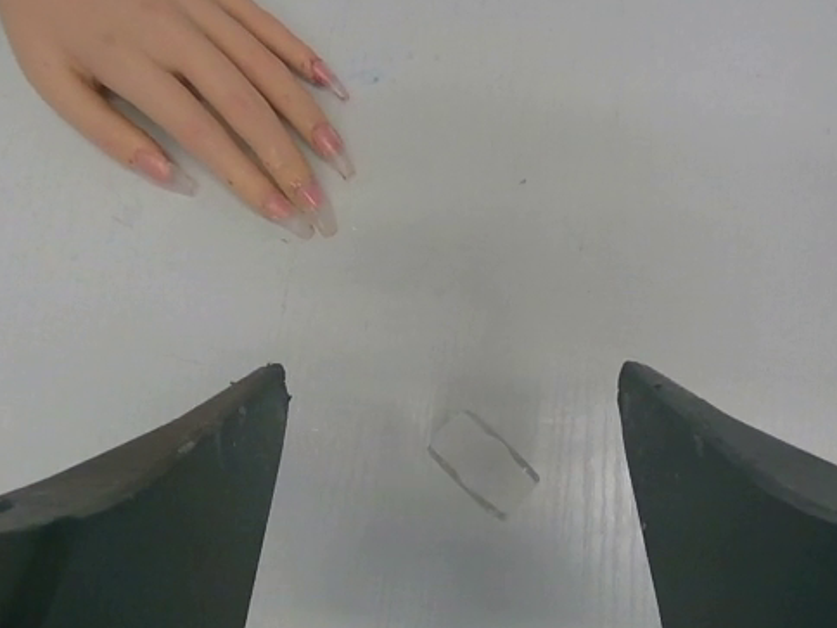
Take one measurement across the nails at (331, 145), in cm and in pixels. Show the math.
True span ≈ 2.4 cm
Opposite edges: (316, 128), (356, 173)
Span in pixels = sqrt((356 - 316)^2 + (173 - 128)^2) = 60 px
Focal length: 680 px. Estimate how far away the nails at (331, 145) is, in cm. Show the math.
Depth = focal length * true span / span in pixels = 680 * 2.4 / 60 = 27.2 cm
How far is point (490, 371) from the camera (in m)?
0.259
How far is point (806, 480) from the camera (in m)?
0.082
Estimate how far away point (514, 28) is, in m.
0.296
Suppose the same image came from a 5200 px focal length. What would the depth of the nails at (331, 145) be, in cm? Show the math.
Depth = focal length * true span / span in pixels = 5200 * 2.4 / 60 = 208.0 cm
